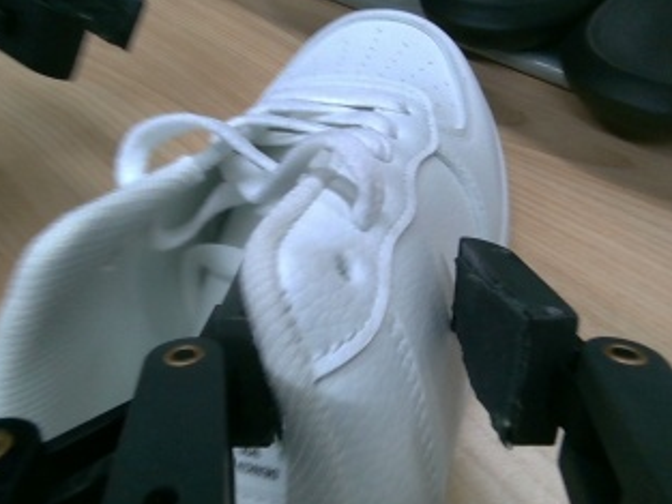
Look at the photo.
Could you estimate how far the sneaker at [357, 211] is from the camera? 10.1 centimeters
What is the depth value of the spot at pixel [372, 93]? 16.6 centimeters
Need depth of the spot at pixel [499, 402] from the camera. 7.8 centimeters
How much more distant from the viewpoint is the spot at pixel [24, 179] than the spot at pixel [617, 127]? 5.7 centimeters
